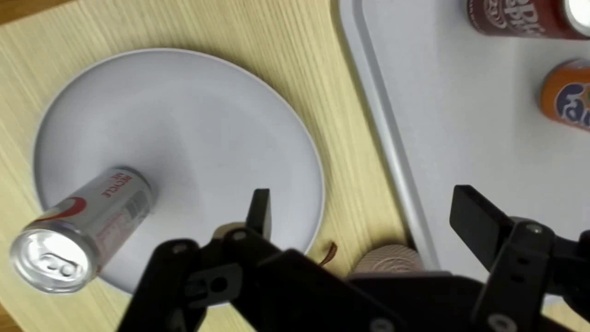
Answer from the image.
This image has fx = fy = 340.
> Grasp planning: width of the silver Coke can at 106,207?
2.2 inches or so.
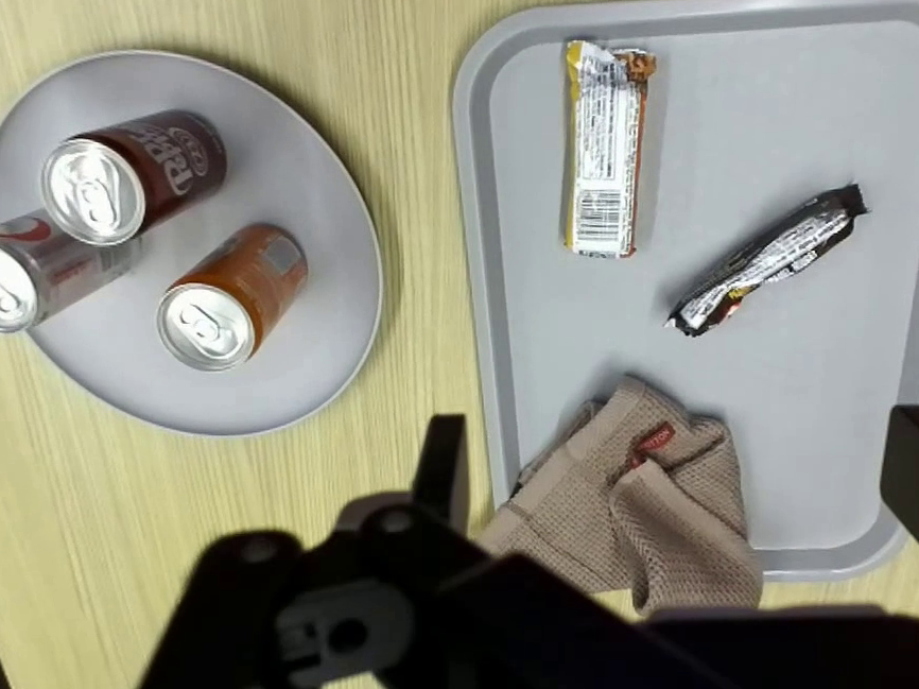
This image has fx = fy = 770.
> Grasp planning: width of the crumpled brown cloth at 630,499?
6.4 inches or so.
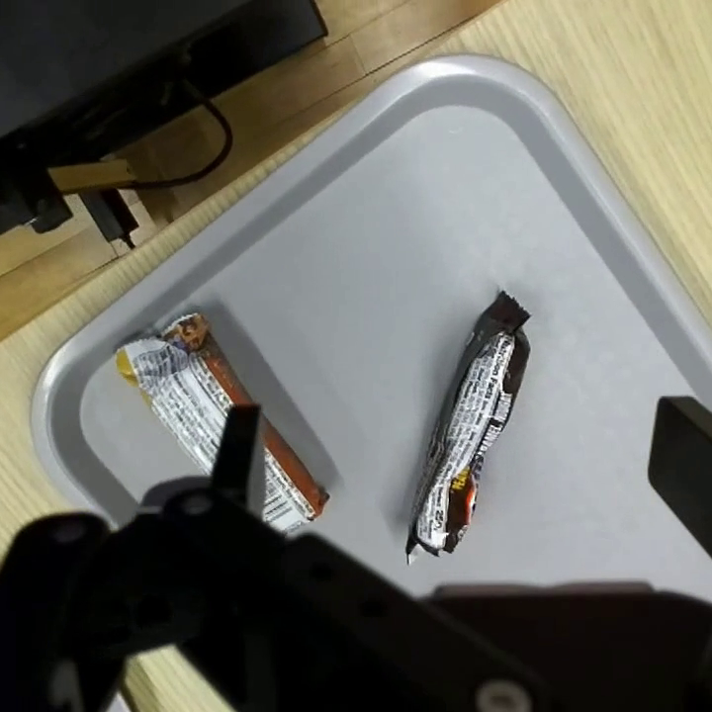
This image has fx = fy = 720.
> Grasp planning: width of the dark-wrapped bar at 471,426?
1.1 inches or so.
